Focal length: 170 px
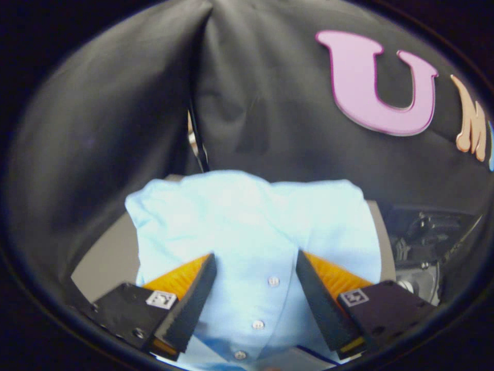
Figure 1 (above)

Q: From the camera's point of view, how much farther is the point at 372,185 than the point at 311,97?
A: Looks like 7.2 centimetres.
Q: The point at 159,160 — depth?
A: Depth: 32.3 centimetres.
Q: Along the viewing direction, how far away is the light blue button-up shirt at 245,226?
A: Close to 18.0 centimetres.
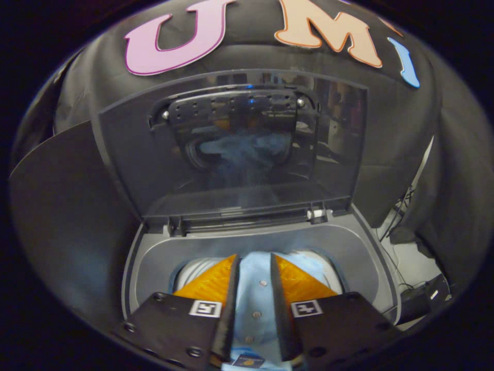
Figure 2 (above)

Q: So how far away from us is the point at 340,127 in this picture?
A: Estimated at 18.2 centimetres.
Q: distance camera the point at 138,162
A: 19.9 centimetres, roughly.
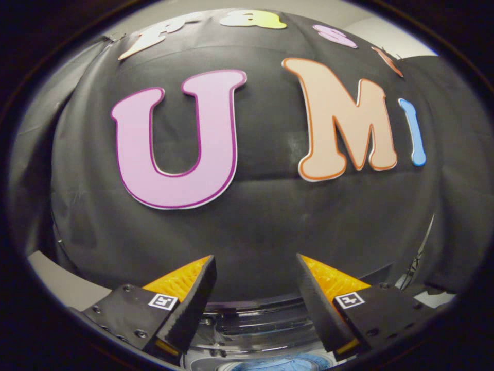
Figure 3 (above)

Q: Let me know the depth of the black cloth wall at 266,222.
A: Its depth is about 30.5 centimetres.
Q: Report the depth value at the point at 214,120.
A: It's roughly 26.3 centimetres from the lens.
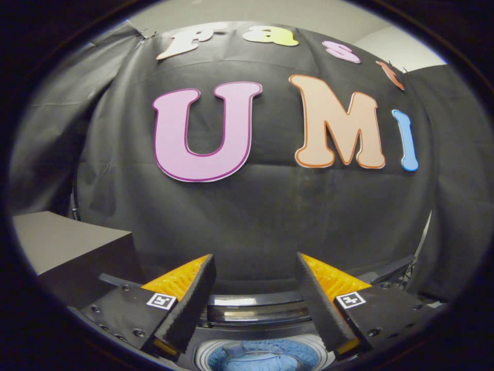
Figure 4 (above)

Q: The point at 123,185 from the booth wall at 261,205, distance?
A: Approximately 38.6 centimetres.
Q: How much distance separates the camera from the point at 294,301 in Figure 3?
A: Roughly 34.1 centimetres.
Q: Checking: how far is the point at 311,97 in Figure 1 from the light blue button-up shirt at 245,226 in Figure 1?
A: About 32.8 centimetres.
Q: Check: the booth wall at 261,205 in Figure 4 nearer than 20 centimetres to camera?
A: No.
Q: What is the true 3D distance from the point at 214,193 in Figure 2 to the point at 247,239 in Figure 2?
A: Looks like 8.8 centimetres.
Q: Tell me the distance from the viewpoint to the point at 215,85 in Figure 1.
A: About 30.7 centimetres.
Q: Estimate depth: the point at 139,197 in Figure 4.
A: Approximately 38.5 centimetres.
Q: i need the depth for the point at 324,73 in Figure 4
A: Depth: 37.6 centimetres.
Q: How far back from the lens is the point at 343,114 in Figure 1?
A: About 29.7 centimetres from the camera.
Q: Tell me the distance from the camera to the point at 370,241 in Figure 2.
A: Maybe 18.9 centimetres.
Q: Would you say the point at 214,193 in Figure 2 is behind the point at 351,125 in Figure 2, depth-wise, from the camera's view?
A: Yes.
